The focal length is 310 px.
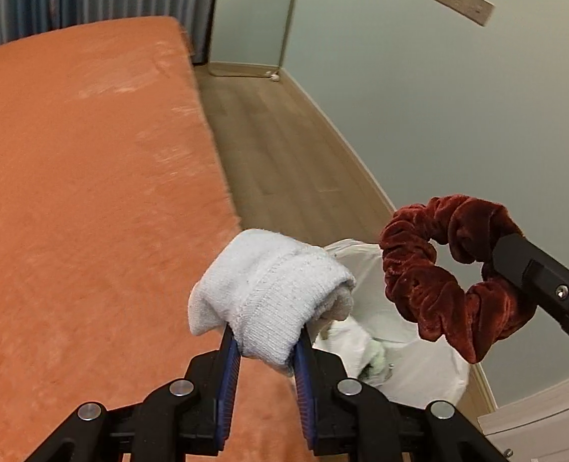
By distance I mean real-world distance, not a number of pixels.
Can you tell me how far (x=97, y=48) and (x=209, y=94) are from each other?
35.17 inches

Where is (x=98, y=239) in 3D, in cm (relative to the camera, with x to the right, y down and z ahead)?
(-23.6, 0.7, 34.2)

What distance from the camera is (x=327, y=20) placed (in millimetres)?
1373

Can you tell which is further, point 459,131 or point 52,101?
point 459,131

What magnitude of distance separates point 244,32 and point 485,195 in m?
1.69

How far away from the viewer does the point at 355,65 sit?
1.28 metres

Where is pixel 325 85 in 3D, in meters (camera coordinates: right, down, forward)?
(0.229, -0.779, 1.518)

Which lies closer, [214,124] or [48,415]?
[48,415]

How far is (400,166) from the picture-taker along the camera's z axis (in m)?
1.16

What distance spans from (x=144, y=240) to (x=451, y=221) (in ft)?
1.13

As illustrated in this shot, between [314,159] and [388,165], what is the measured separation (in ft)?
1.17

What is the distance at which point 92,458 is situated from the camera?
4.3cm

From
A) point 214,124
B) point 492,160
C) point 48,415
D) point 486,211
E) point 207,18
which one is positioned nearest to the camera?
point 486,211

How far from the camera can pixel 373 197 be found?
1.30m

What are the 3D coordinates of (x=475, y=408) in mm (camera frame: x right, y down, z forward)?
(690, 609, 801)

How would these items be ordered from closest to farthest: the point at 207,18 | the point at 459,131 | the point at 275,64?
the point at 459,131 → the point at 207,18 → the point at 275,64

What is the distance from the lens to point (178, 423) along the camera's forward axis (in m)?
0.06

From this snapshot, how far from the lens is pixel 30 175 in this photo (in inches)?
14.73

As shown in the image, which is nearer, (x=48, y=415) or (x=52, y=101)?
(x=48, y=415)

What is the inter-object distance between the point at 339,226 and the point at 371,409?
44.29 inches

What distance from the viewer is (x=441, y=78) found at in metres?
0.88

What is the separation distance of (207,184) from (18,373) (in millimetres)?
368

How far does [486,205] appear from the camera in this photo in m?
0.11
